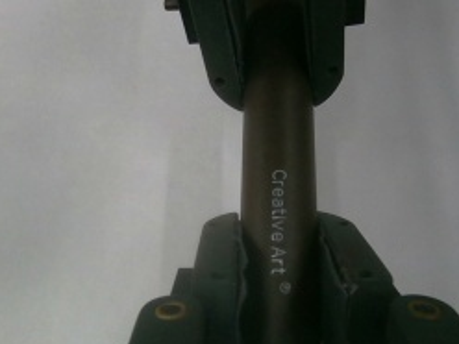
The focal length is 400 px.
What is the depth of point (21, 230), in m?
0.16
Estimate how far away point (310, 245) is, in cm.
8.3
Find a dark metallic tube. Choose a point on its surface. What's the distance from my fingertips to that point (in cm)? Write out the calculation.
Where the fingertips would meet: pixel (271, 249), depth ≈ 11.4 cm
Dark metallic tube: pixel (278, 313), depth ≈ 8.0 cm
Ahead = object depth - fingertip depth = 8.0 - 11.4 = -3.4 cm
Right of the fingertips ≈ -0.1 cm
Down from the fingertips ≈ 1.1 cm
Total distance = √(ahead² + right² + down²) = √((-3.4)² + (-0.1)² + 1.1²) = 3.6 cm
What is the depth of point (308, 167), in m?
0.09
